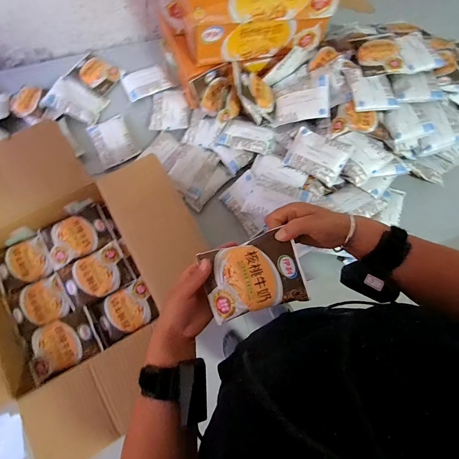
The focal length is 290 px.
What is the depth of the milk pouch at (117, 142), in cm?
73.9
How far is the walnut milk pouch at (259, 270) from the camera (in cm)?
38.1
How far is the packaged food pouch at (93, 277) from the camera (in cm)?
60.5
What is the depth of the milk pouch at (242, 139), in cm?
72.7
